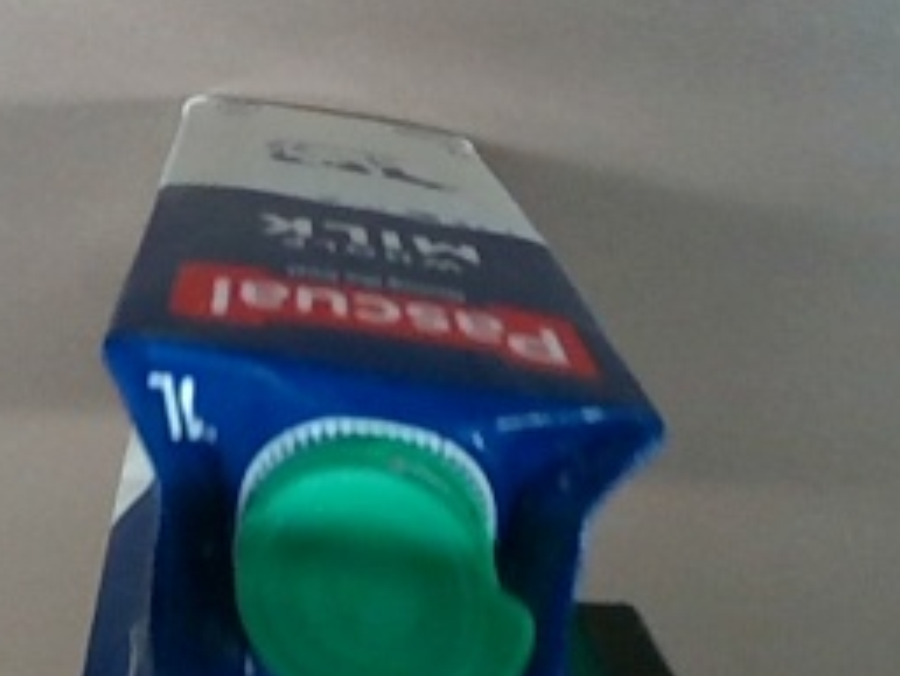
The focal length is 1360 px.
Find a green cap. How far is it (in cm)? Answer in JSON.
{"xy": [376, 611], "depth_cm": 15.8}
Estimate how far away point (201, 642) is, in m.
0.167
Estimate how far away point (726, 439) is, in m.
0.369
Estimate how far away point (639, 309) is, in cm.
36.2
